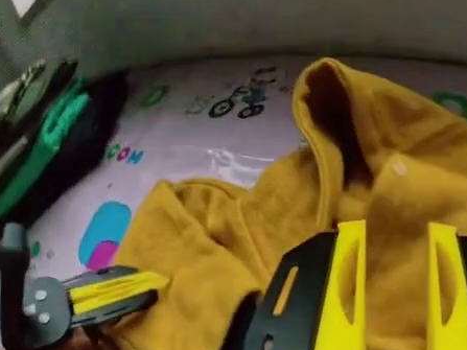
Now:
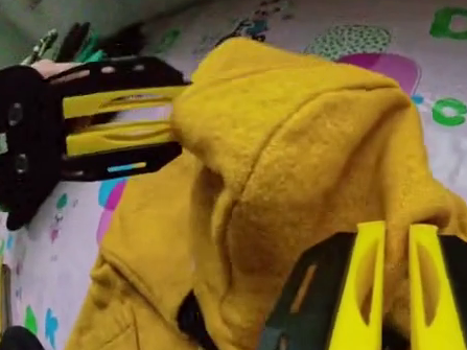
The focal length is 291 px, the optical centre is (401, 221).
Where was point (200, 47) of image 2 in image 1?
[192, 108]
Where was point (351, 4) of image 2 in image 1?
hidden
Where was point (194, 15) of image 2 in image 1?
[185, 72]
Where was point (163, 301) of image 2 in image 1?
out of view
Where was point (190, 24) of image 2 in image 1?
[180, 82]
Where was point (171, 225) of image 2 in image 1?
[173, 299]
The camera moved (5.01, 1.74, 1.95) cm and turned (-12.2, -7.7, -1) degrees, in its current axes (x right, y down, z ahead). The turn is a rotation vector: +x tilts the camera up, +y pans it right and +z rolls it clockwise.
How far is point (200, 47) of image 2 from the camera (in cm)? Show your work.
Same point in image 1: (192, 108)
Lens distortion: too large to triangulate
Depth by eye ≈ 40.8 cm
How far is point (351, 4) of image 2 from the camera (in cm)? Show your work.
Same point in image 1: hidden, so can't triangulate
Depth by eye ≈ 37.9 cm
